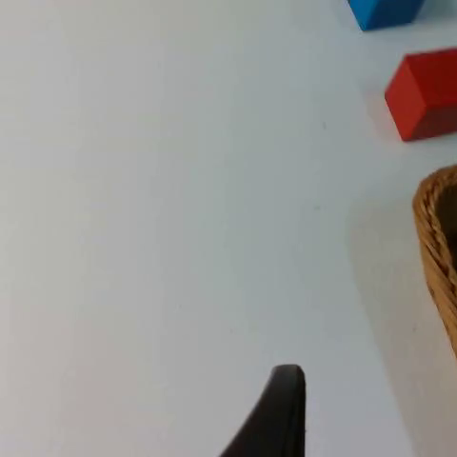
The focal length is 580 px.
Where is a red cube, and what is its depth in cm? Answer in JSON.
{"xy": [434, 92], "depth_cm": 44.0}
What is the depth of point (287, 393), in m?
0.101
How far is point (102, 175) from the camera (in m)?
0.420
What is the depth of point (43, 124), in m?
0.431
